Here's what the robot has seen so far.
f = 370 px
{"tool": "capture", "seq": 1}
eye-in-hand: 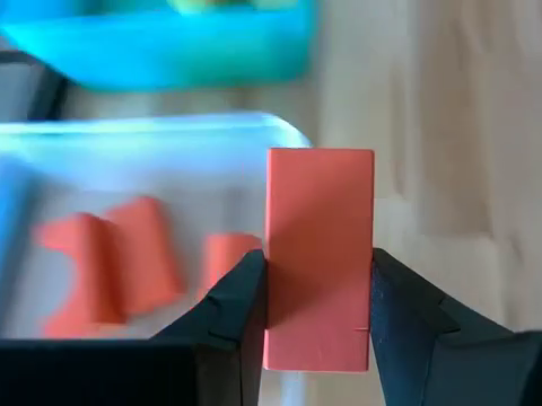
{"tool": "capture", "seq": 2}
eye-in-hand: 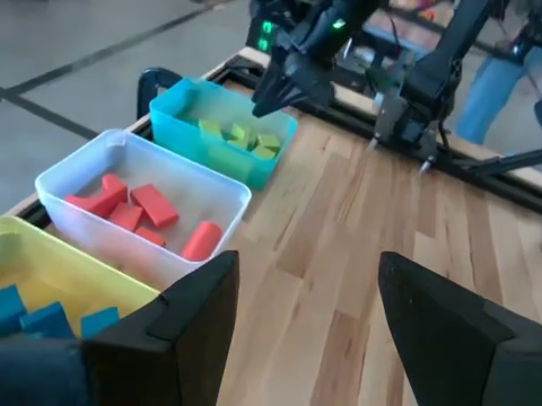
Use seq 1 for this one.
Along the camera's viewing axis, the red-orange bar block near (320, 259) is 3.5 in out.
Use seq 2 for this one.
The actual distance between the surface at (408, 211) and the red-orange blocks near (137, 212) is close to 15.7 in.
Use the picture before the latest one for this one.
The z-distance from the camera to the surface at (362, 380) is 6.9 in.
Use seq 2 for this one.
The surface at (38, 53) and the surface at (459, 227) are 99.8 in apart.
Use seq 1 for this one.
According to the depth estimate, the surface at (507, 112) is 8.1 in from the camera.
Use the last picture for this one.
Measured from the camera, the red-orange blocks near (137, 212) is 16.3 in away.
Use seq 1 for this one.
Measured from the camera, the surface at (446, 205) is 7.7 in away.
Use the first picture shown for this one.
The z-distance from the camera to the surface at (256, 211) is 8.4 in.
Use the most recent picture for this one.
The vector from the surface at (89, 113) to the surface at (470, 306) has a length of 84.8 in.
